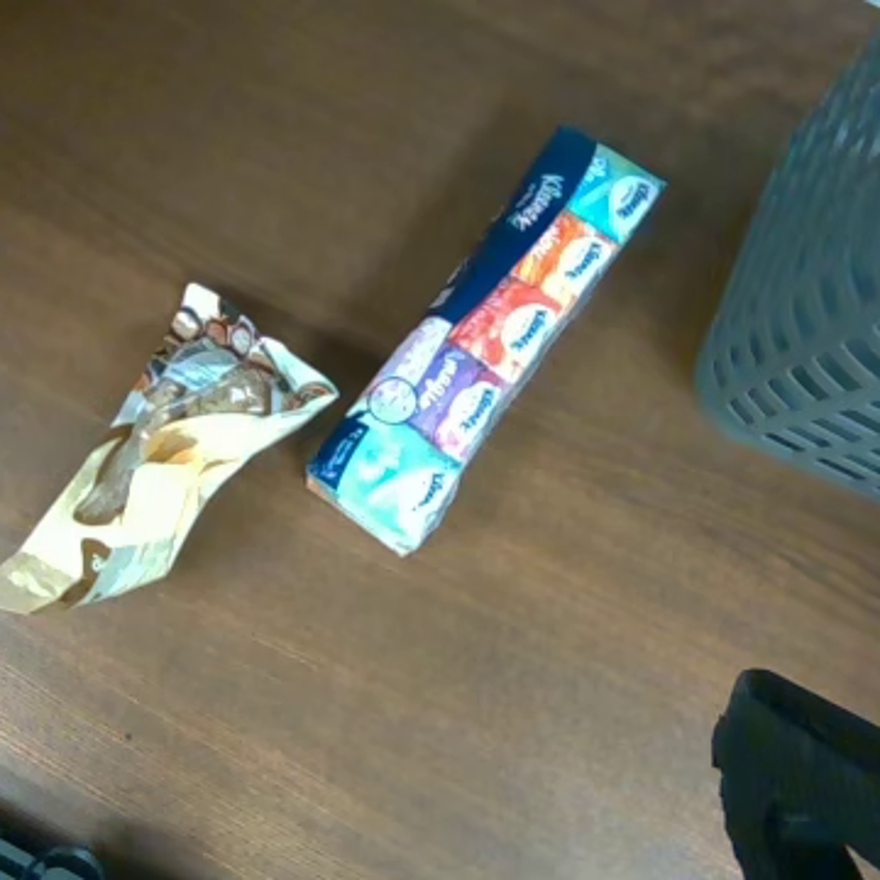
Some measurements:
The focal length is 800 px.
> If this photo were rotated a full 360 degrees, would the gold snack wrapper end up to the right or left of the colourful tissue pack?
Left.
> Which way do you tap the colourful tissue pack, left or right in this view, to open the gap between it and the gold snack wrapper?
Right.
